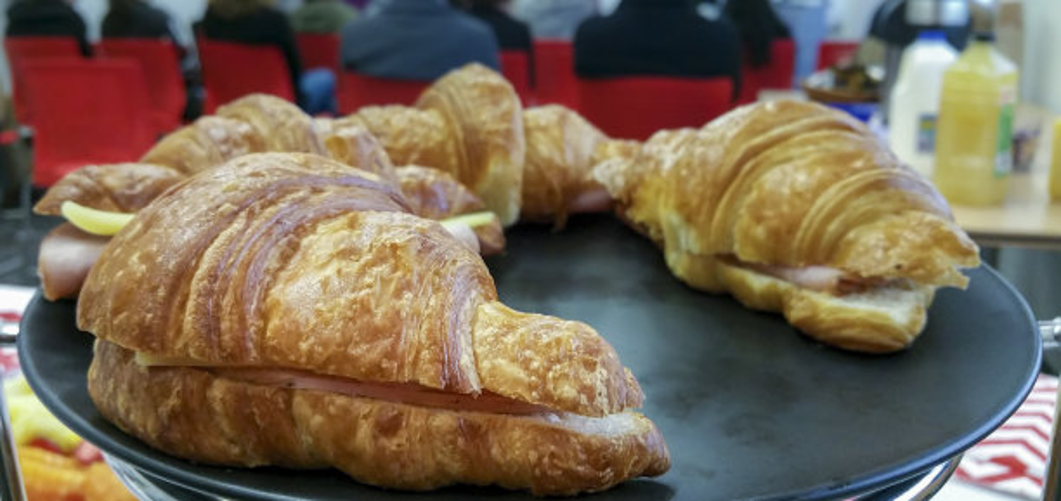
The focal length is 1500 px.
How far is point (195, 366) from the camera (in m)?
1.355
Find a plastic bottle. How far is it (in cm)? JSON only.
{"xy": [976, 125], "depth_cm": 209.8}
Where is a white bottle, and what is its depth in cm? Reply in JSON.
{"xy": [917, 99], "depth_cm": 237.2}
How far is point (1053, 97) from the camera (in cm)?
287.0
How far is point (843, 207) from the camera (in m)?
1.609
